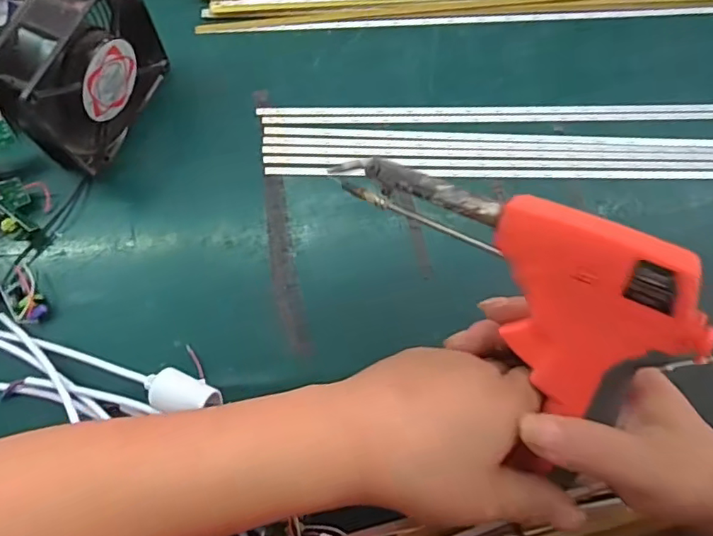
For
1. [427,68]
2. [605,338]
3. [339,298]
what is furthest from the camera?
[427,68]

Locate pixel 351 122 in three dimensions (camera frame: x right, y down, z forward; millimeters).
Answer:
(-5, -121, 443)

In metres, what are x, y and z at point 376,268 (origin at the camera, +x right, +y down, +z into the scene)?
(0.015, -0.001, 0.428)

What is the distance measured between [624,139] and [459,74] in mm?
147

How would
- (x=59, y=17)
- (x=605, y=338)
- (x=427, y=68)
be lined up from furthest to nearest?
(x=427, y=68)
(x=59, y=17)
(x=605, y=338)

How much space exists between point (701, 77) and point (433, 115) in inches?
11.90

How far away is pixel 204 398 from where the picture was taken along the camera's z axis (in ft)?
1.16

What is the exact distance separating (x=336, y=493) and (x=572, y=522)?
0.12 meters

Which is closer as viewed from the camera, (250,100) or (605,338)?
(605,338)

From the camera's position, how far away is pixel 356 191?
314mm

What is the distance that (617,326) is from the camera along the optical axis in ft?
0.81

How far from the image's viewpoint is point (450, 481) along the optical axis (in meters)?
0.25

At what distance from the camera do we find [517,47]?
480mm

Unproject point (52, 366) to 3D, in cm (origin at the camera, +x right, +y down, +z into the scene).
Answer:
(-20.8, 6.7, 36.4)

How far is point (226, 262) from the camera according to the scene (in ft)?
1.34

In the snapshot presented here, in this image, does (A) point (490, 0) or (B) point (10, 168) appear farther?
(A) point (490, 0)

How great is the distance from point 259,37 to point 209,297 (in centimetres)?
23.1

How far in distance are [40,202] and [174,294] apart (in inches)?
5.21

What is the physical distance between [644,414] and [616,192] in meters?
0.23

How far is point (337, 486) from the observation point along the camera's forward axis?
0.23 meters

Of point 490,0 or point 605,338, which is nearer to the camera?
point 605,338

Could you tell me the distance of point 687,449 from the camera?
26.6 centimetres

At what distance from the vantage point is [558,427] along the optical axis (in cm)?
26.0
